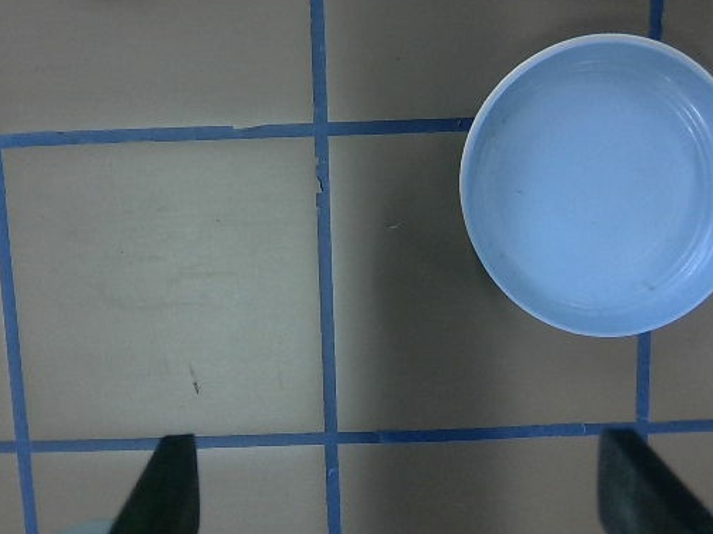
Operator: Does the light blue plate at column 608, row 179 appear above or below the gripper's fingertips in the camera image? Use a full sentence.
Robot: In the camera image, the light blue plate at column 608, row 179 is above the gripper's fingertips.
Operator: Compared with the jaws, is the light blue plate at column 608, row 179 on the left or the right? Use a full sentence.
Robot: To reach the light blue plate at column 608, row 179, the hand has to go right.
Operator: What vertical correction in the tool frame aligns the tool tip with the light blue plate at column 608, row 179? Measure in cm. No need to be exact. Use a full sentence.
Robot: In the gripper frame, the vertical correction needed to align with the light blue plate at column 608, row 179 is 4 cm up.
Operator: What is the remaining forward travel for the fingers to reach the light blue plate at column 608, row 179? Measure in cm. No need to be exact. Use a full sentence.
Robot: The approach depth from the fingertips to the light blue plate at column 608, row 179 is about 32 cm.
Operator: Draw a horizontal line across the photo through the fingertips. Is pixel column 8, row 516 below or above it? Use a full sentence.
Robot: In the photo, pixel column 8, row 516 is below the fingertips.
